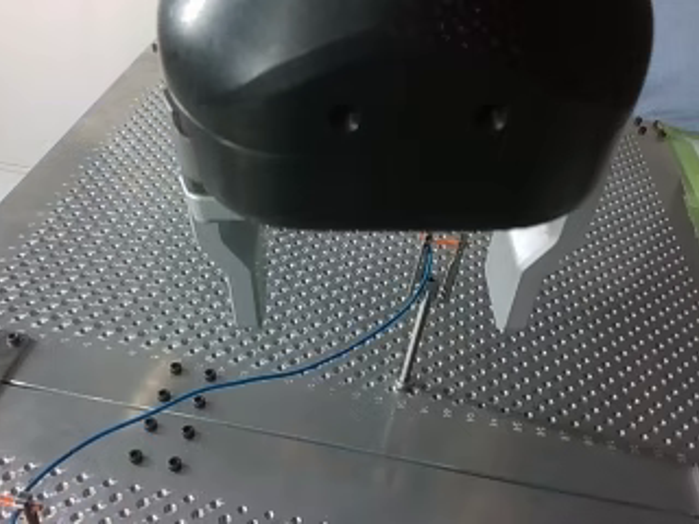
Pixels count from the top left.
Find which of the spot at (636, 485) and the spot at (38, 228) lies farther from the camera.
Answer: the spot at (38, 228)
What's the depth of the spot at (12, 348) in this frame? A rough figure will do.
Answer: 56 cm
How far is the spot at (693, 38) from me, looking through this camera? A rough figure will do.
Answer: 103 cm
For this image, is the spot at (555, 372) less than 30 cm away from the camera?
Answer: no
